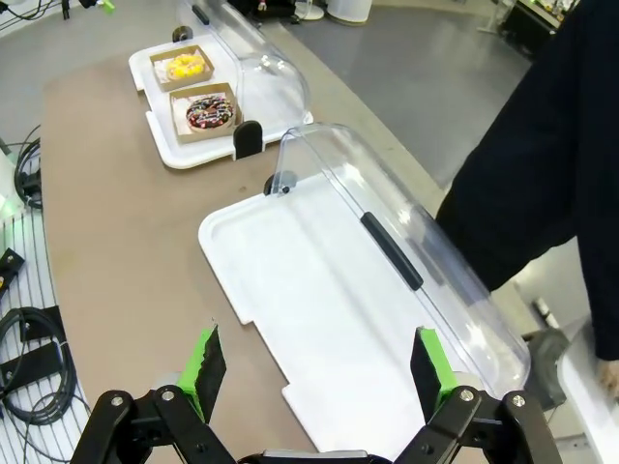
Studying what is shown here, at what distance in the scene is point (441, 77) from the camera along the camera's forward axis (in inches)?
104.86

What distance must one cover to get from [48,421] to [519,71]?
15.521 ft

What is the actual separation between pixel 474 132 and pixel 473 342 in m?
2.461

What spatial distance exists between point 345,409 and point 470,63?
3.644 m

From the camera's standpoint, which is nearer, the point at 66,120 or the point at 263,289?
the point at 263,289

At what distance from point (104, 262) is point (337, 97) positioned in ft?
6.330

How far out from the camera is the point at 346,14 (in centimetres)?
270.7

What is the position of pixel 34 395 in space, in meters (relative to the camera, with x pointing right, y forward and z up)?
(-0.517, 0.460, -0.292)

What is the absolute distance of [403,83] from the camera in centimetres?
248.1

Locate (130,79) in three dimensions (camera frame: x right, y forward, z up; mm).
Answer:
(-433, 702, 387)

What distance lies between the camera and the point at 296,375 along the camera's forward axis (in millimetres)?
448

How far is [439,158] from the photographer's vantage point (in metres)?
2.113

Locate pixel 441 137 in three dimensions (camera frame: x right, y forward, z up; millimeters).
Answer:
(904, 2215, 707)

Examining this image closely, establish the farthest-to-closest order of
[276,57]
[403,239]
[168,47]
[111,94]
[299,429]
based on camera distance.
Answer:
[168,47] > [111,94] > [276,57] > [299,429] > [403,239]

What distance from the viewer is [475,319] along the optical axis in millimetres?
336

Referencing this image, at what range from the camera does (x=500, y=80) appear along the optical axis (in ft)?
9.702

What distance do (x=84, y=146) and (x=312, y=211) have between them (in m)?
0.482

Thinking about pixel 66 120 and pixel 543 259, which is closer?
pixel 66 120

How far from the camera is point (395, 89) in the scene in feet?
7.895

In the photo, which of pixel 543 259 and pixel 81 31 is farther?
pixel 81 31

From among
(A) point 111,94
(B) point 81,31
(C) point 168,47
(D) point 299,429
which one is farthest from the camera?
(B) point 81,31

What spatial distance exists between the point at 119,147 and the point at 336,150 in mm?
445

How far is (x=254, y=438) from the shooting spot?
40.3cm
